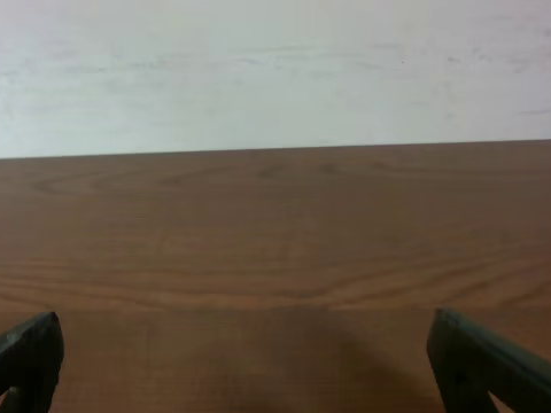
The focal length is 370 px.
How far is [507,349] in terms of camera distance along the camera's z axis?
75 millimetres

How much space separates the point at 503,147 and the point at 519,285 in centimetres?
33.0

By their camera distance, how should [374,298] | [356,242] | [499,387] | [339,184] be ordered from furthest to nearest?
[339,184] → [356,242] → [374,298] → [499,387]

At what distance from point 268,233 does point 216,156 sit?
0.23 metres

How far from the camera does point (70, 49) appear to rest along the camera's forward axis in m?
0.51

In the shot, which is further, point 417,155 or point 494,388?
point 417,155

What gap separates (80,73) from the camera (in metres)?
0.53

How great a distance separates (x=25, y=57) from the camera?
509 mm

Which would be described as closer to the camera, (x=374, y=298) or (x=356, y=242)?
(x=374, y=298)

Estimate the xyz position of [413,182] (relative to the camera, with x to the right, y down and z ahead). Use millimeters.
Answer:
(181, -31, 509)

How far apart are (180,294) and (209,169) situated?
0.26 m

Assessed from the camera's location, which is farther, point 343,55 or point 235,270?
point 343,55

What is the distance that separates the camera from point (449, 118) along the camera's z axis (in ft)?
1.91

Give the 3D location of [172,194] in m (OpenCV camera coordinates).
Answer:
(-0.137, -0.016, 0.487)

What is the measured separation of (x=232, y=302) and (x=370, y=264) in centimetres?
14.0

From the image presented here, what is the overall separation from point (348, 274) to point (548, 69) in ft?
1.47

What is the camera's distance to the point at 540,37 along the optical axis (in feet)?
1.73

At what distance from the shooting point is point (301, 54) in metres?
0.52

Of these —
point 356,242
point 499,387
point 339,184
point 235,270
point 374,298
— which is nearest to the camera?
point 499,387

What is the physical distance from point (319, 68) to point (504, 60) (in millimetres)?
254

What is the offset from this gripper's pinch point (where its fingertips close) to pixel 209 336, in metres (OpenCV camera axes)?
(-0.044, 0.070, 0.200)

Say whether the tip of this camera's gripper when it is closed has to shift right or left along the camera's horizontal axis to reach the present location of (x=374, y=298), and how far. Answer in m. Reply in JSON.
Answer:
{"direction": "right", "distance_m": 0.094}

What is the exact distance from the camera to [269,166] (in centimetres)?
55.5

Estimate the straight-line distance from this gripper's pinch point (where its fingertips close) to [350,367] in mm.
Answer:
208

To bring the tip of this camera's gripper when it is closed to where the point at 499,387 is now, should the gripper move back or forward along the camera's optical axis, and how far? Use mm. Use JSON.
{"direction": "back", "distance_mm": 20}

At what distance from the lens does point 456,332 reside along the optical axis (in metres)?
0.09

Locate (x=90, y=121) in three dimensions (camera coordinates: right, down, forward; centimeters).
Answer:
(-29.2, -13.5, 56.2)
